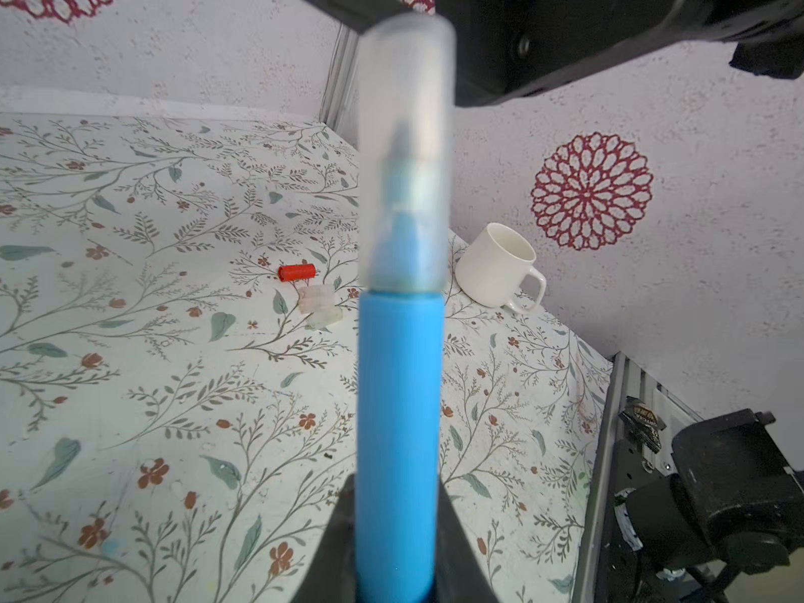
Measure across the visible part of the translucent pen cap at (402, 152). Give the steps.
Physical size ≈ 1.4 cm
Edge pixels: (360, 151), (450, 154)
Size in the image = √((450 − 360)² + (154 − 151)²) = 90 px
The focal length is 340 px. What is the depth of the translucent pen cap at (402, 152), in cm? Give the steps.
Distance from the camera = focal length × physical size ÷ size in the image = 340 × 1.4 ÷ 90 = 5.3 cm
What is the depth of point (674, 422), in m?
0.500
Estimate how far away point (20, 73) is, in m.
0.395
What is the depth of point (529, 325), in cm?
52.3
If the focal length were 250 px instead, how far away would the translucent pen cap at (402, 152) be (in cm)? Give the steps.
Distance from the camera = focal length × physical size ÷ size in the image = 250 × 1.4 ÷ 90 = 3.9 cm
